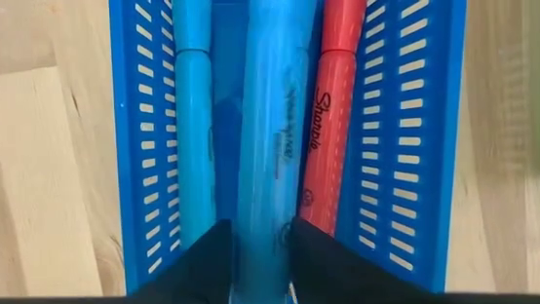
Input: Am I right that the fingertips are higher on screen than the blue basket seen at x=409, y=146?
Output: Nope
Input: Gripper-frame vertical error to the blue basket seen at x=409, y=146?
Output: 2.4 centimetres up
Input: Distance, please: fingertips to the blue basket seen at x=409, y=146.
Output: 6.8 centimetres
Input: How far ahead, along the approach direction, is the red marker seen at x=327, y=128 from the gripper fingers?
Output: 4.7 centimetres
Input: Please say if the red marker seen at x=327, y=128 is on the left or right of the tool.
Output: Right
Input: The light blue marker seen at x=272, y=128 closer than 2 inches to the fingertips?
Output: Yep
